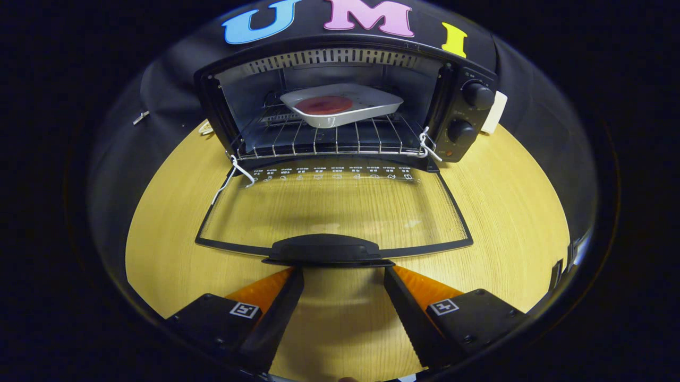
(1) Which is the more distant of the surface at (428, 81) and the white square plate near (342, 105)?
Solution: white square plate near (342, 105)
(2) Say whether the surface at (410, 295) is located less than 0.037 m from the camera that shot this. True or false?
Solution: false
(3) How far from the camera would you say the surface at (415, 282) is? I need it in m.
Solution: 0.103
(4) Give the range difference of the surface at (277, 74) relative to the surface at (241, 147). I need it in m.
Solution: 0.039
